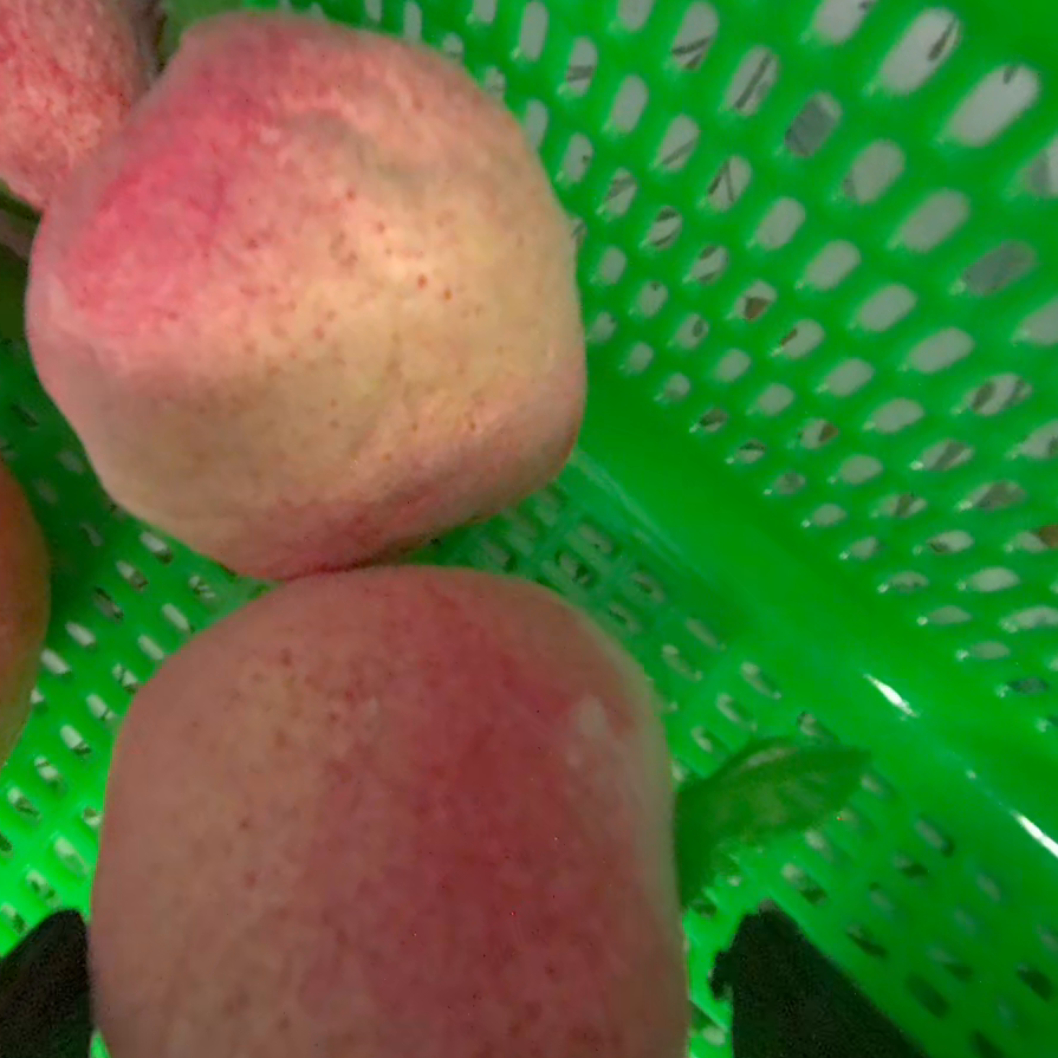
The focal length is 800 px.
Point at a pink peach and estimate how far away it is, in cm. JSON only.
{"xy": [388, 890], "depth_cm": 6.9}
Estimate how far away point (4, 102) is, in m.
0.09
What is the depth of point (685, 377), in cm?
11.9
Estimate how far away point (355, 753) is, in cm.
7.2
